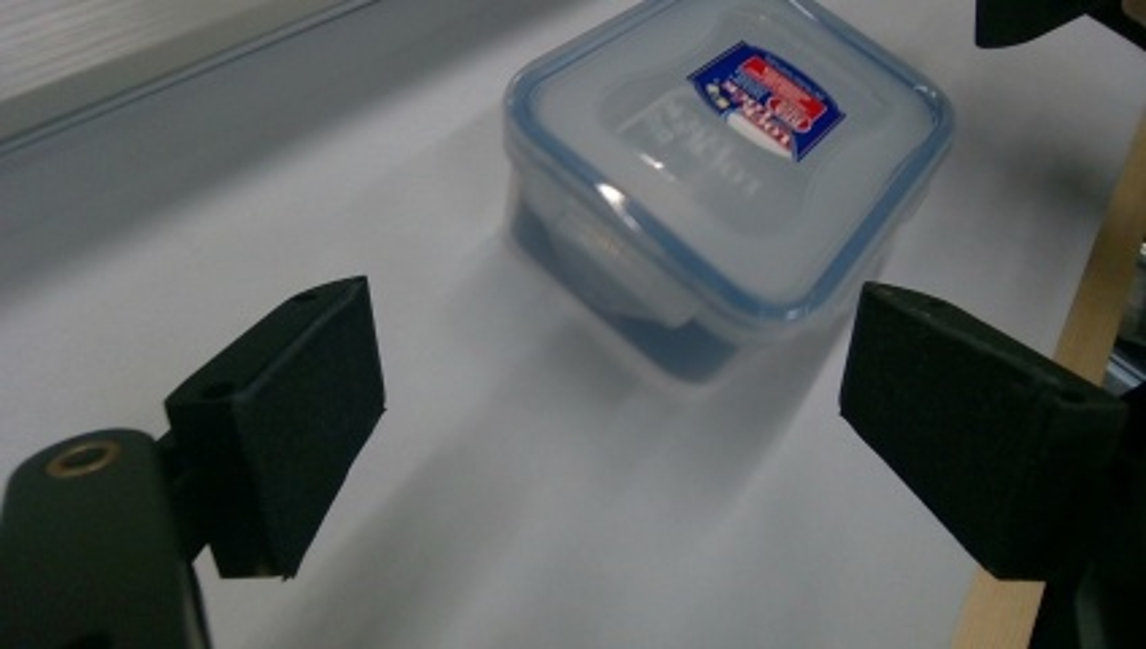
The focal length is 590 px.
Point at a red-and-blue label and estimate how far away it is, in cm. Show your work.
Position in the image: (774, 104)
Edge pixels: (719, 56), (818, 144)
Size in pixels = √((818 - 719)² + (144 - 56)²) = 132 px
Physical size ≈ 3.6 cm
Depth = focal length × physical size / size in pixels = 590 × 3.6 / 132 = 16.1 cm
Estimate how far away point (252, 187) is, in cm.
16.7
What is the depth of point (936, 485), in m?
0.083
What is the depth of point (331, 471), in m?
0.084
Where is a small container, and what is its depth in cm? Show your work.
Position in the image: (725, 139)
Edge pixels: (552, 54), (869, 275)
Size in pixels = √((869 - 552)² + (275 - 54)²) = 386 px
Physical size ≈ 9.5 cm
Depth = focal length × physical size / size in pixels = 590 × 9.5 / 386 = 14.5 cm
